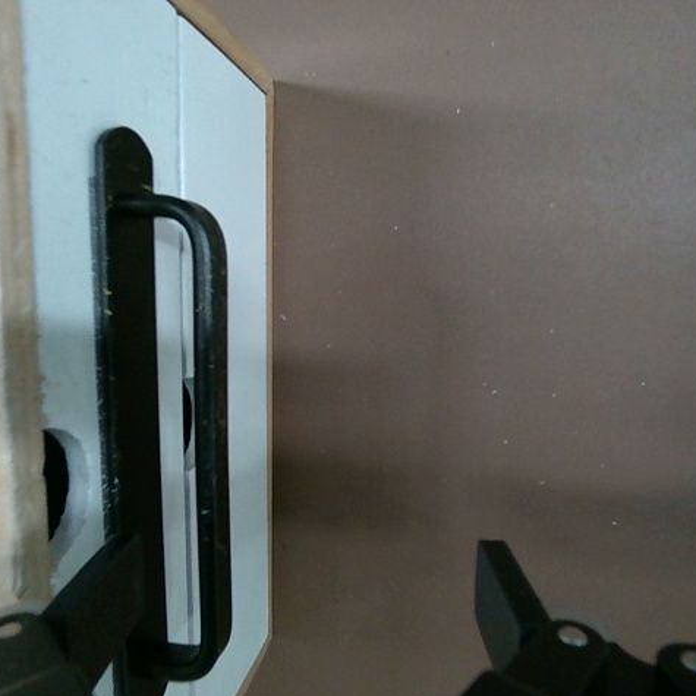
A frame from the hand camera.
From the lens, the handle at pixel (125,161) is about 17.7 cm away.
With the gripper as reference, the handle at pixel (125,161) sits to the left.
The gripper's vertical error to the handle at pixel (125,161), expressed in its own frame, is 12.2 cm up.
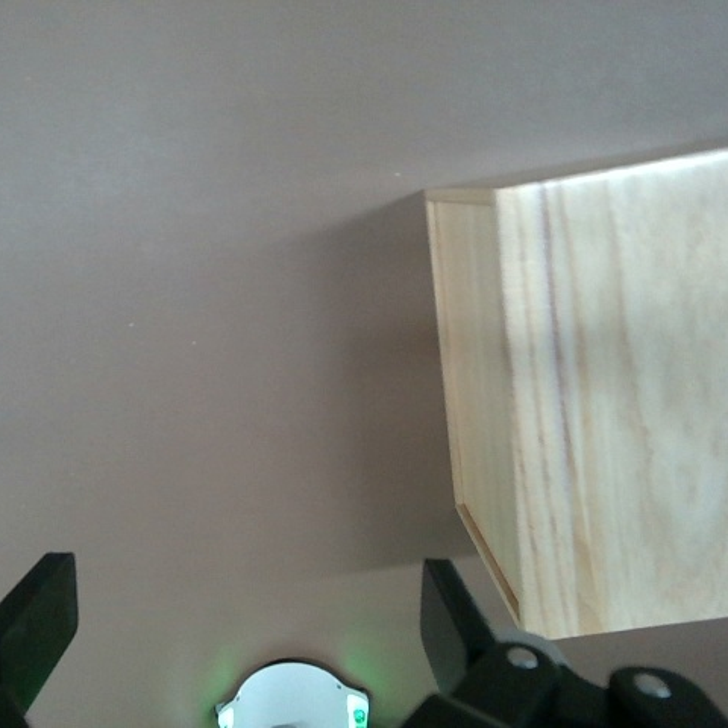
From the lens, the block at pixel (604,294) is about 37.3 cm away.
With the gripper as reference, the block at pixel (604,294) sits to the right.
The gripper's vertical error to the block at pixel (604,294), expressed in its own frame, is 9.2 cm up.
